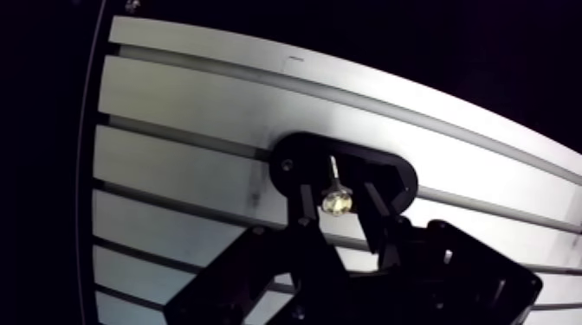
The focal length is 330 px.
Point to the black oval plate, then give the depth in cm.
<391, 177>, 21.2 centimetres
